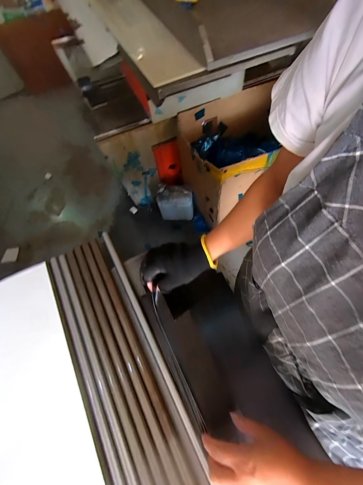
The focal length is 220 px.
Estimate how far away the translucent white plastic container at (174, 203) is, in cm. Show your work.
Opposite edges: (156, 203), (193, 203)
Actual span ≈ 23.4 cm
Span in the image = 193 − 156 = 37 px
Depth = focal length × actual span ÷ span in the image = 220 × 23.4 ÷ 37 = 139.1 cm
